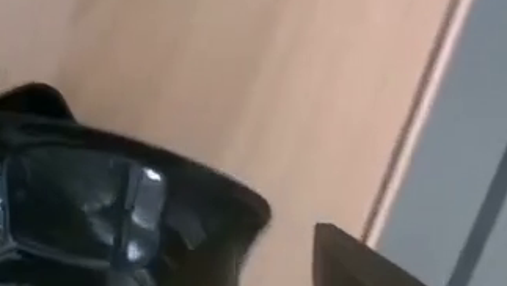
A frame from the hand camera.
TCP lateral offset to the black plate seen at [16, 234]:
5.7cm left
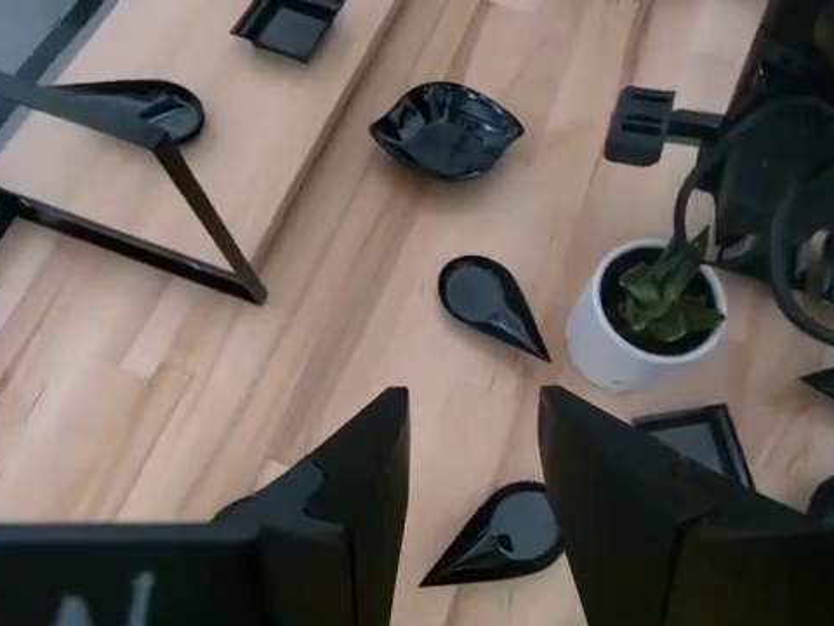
TCP lateral offset to the teardrop plate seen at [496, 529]:
3.0cm right
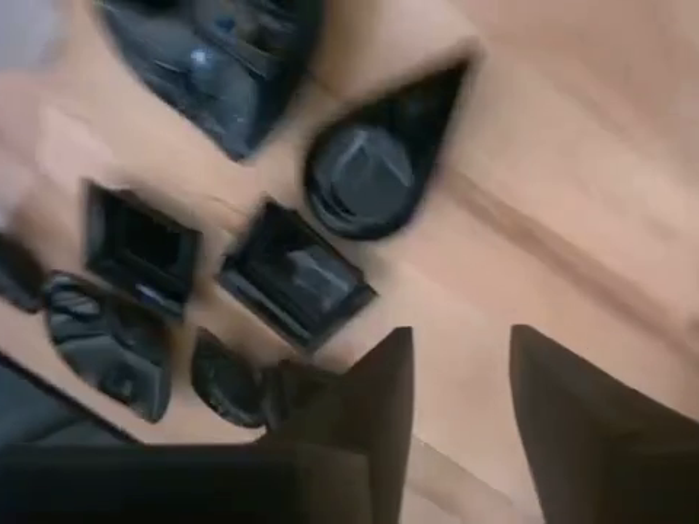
TCP lateral offset to the teardrop plate seen at [373, 160]:
2.8cm left
